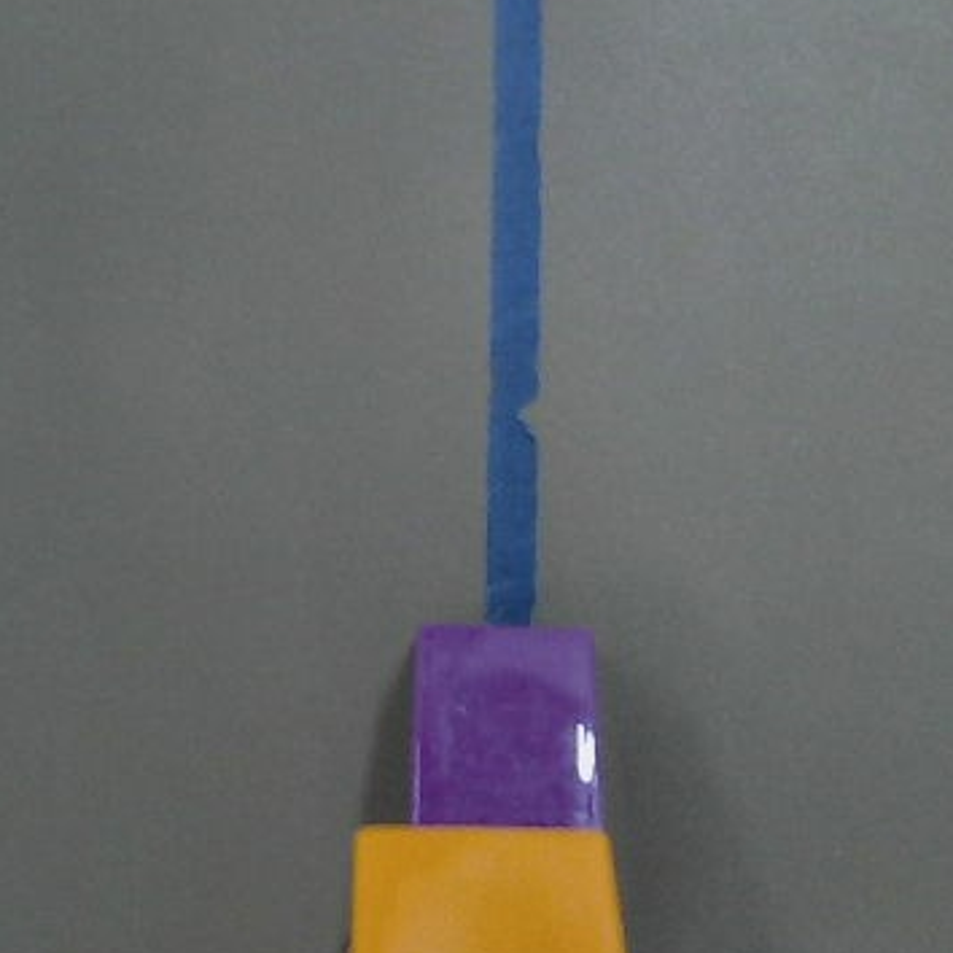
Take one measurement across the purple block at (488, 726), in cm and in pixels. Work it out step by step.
Physical size ≈ 3.0 cm
Edges: (410, 726), (596, 726)
Apparent size = 596 - 410 = 186 px
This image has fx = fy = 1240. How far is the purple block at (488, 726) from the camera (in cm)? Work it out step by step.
Distance from the camera = focal length × physical size / apparent size = 1240 × 3.0 / 186 = 20.0 cm
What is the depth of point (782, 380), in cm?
24.3
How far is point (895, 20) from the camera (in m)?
0.255
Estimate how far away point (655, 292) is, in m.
0.247
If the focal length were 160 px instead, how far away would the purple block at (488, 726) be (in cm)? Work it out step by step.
Distance from the camera = focal length × physical size / apparent size = 160 × 3.0 / 186 = 2.6 cm
